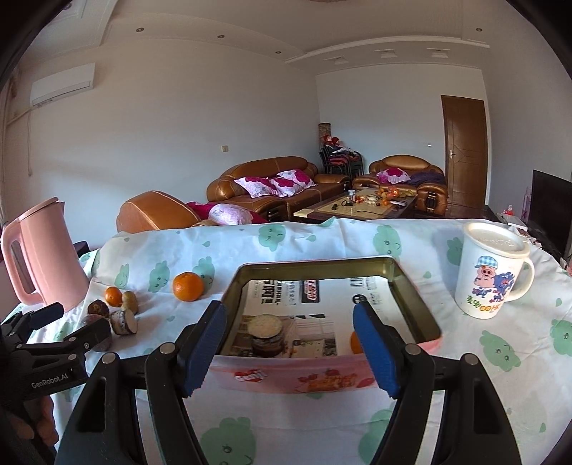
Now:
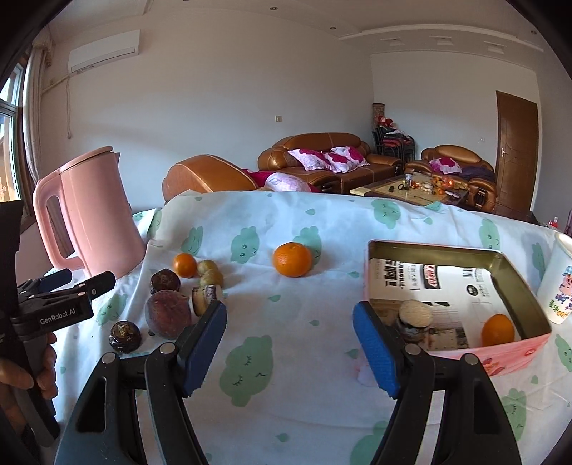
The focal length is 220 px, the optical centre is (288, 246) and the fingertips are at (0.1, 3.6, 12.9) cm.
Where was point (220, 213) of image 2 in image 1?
[141, 251]
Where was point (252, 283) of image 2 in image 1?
[159, 307]
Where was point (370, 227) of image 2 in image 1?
[255, 251]
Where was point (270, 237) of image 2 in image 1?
[177, 269]
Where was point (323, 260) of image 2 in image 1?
[215, 285]
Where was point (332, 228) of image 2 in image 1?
[223, 256]
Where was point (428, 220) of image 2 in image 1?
[311, 237]
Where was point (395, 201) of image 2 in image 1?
[285, 224]
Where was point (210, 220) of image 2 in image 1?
[134, 257]
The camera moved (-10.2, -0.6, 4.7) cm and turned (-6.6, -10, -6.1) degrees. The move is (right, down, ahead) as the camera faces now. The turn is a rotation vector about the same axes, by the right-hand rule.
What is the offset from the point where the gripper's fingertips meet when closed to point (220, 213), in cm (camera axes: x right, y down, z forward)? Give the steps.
Same point in image 1: (141, 251)
Lens distortion: too large to triangulate
Depth ≈ 35.4 cm
Right of the camera ≈ -11.5 cm
Down from the camera ≈ -5.5 cm
From the fingertips = (right, down, depth) − fingertips = (-11.5, -5.5, 35.4) − (0.1, 3.6, 12.9) = (-11.6, -9.1, 22.5) cm
Between the fingers? no
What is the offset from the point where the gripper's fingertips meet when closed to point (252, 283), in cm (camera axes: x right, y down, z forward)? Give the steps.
Same point in image 1: (159, 307)
Lens distortion: too large to triangulate
Depth ≈ 26.4 cm
Right of the camera = (x − centre x) × depth / focal length = (252 − 288) × 26.4 / 220 = -4.3 cm
Down from the camera = (y − centre y) × depth / focal length = (283 − 246) × 26.4 / 220 = 4.4 cm
From the fingertips = (right, down, depth) − fingertips = (-4.3, 4.4, 26.4) − (0.1, 3.6, 12.9) = (-4.4, 0.8, 13.5) cm
Between the fingers? no
